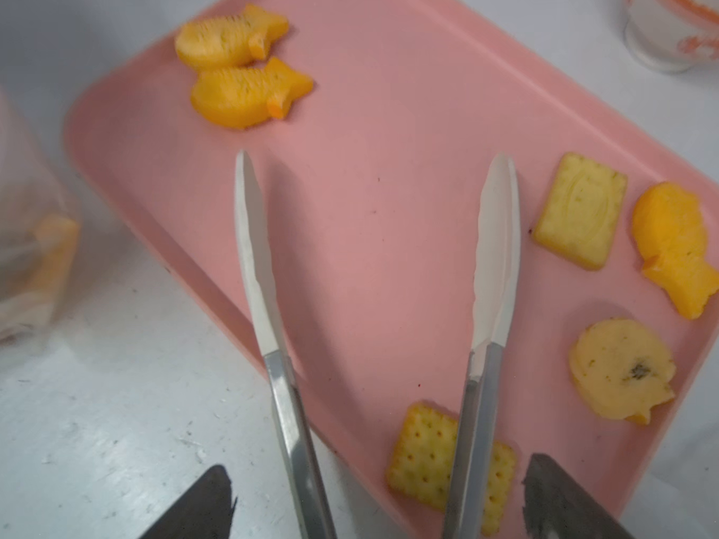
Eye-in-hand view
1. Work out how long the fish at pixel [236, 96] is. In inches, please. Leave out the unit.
2.6
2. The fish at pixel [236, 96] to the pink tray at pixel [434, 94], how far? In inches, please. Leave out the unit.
4.5
